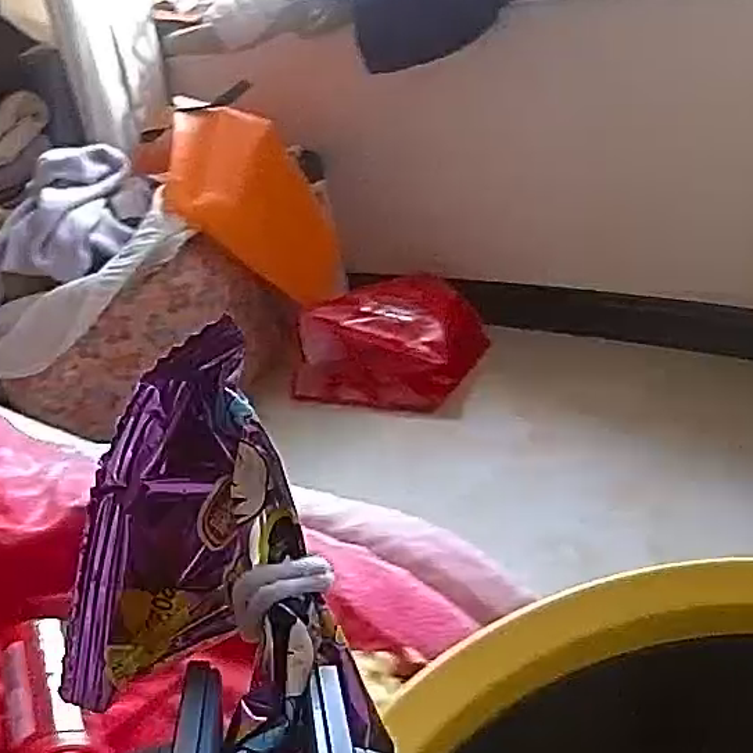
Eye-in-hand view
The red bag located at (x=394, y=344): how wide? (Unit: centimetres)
35.4 cm

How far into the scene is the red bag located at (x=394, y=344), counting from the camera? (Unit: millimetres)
1473 mm

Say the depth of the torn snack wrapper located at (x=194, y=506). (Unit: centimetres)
13.0 cm

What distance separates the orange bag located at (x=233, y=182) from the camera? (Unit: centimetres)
147.2 cm

